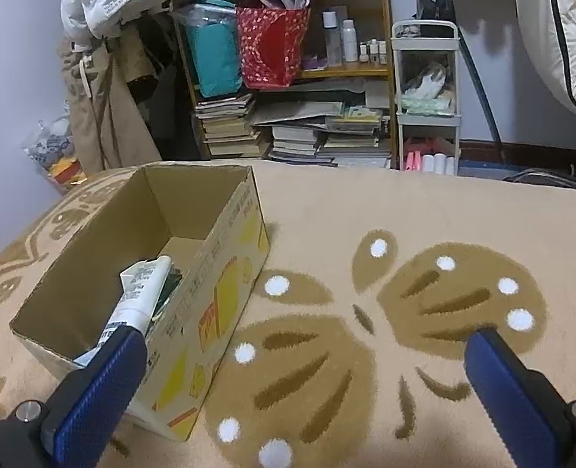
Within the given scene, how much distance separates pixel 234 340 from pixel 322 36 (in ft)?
3.522

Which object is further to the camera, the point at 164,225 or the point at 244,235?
the point at 164,225

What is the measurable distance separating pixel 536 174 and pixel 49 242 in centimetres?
132.5

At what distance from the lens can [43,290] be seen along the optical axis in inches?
11.43

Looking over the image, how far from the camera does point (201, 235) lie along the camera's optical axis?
464 millimetres

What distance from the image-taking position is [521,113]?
3.856 ft

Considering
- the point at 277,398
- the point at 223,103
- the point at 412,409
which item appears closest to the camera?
the point at 412,409

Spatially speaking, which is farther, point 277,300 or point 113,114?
point 113,114

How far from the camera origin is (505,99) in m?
1.169

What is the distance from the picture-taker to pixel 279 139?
127.9cm

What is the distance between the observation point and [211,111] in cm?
123.6

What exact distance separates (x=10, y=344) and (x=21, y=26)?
1333 millimetres

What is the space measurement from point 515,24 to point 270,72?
870 millimetres

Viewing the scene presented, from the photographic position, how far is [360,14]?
1.107m

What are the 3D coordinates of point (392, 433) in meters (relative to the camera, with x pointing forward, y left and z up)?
(0.253, -0.077, -0.153)

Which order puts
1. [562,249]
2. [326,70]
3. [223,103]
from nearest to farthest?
1. [562,249]
2. [326,70]
3. [223,103]

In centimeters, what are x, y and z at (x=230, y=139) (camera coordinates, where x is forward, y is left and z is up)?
(129.5, 20.3, 33.1)

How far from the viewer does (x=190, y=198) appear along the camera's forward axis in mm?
427

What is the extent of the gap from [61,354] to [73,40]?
111.4cm

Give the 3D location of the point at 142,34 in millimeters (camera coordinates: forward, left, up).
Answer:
(1167, 534, 713)

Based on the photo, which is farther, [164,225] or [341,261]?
[164,225]

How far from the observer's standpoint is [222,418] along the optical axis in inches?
11.32

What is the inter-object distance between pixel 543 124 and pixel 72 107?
5.745ft
